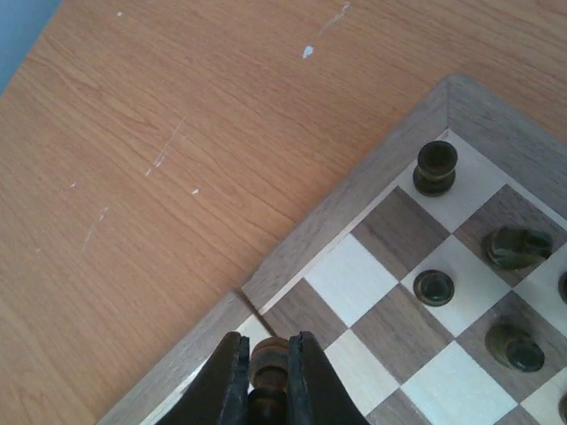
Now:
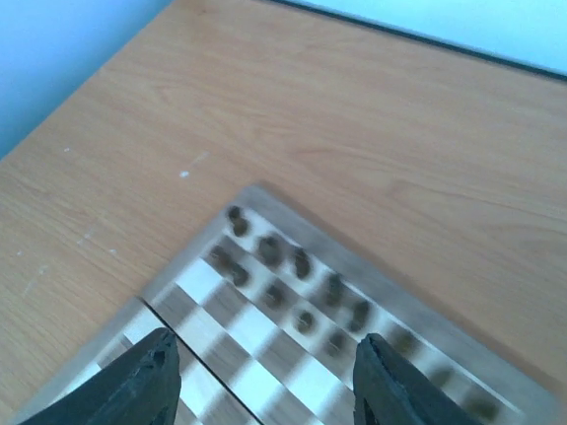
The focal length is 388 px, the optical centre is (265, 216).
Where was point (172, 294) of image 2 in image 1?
[297, 298]
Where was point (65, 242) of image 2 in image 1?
[128, 171]
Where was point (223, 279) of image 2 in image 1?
[394, 281]
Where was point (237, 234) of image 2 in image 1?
[426, 190]
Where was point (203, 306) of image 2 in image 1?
[355, 329]
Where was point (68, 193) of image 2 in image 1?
[127, 90]
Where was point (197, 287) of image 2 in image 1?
[344, 291]
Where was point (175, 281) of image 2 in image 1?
[303, 274]
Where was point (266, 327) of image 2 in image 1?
[492, 401]
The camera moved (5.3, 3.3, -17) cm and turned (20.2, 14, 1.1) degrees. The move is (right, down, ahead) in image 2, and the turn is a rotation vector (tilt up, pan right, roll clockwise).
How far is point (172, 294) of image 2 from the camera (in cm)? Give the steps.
Match in image 1: (297, 298)
Lens distortion: small
Corrected for the turn = (297, 298) rotated by (-20.2, -14, -1.1) degrees = (201, 462)
Disparity in y = 462 - 294 = 168 px
Pixels from centre = 462 - 216 = 246 px
Depth = (focal length * move down - pixels from centre * move ahead) / disparity = (388 * 3.3 - 246 * (-17)) / 168 = (1280.4 - (-4182)) / 168 = 5462.4 / 168 = 32.5 cm
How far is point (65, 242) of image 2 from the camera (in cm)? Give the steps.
Match in image 1: (128, 171)
Lens distortion: small
Corrected for the turn = (128, 171) rotated by (-20.2, -14, -1.1) degrees = (3, 318)
Disparity in y = 318 - 242 = 76 px
Pixels from centre = 318 - 216 = 102 px
Depth = (focal length * move down - pixels from centre * move ahead) / disparity = (388 * 3.3 - 102 * (-17)) / 76 = (1280.4 - (-1734)) / 76 = 3014.4 / 76 = 39.7 cm
